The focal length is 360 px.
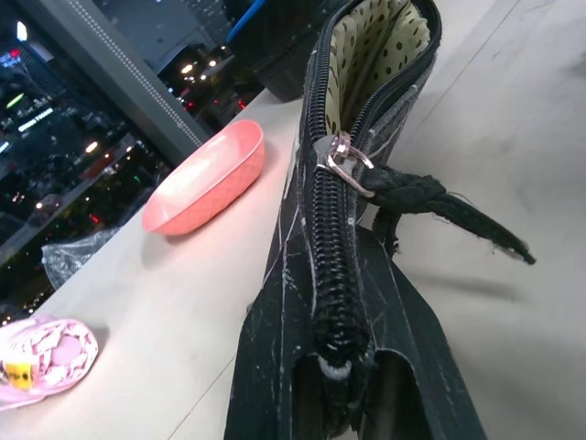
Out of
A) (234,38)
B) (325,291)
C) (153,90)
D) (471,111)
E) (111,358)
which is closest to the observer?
(325,291)

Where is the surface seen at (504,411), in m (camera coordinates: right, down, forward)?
(0.057, 0.051, 0.096)

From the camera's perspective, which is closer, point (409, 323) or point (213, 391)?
point (409, 323)

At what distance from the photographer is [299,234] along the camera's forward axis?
0.078 meters

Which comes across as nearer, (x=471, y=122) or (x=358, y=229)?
(x=358, y=229)

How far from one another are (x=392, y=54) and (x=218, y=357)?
0.169 metres

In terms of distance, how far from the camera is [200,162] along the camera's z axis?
42.5 centimetres

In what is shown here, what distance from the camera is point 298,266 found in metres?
0.069

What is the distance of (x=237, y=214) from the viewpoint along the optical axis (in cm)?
32.0

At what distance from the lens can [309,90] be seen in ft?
0.375

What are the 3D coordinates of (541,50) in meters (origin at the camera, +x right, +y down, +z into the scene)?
(0.148, -0.101, 0.212)

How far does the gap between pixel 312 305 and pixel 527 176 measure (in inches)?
5.32

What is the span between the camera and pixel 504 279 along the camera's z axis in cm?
12.3

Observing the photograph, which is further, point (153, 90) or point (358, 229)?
point (153, 90)

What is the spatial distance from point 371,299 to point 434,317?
0.012 meters

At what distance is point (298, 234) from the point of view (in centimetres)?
7.9

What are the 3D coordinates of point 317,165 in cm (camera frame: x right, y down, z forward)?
(0.6, -1.3, 8.2)

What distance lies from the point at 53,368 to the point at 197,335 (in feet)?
0.371

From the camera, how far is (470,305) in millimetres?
124

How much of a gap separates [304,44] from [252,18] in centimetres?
6.3

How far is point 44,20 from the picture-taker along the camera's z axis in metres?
0.577

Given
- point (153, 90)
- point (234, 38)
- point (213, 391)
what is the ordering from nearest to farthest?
point (213, 391) < point (234, 38) < point (153, 90)

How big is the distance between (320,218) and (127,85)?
71.6 cm
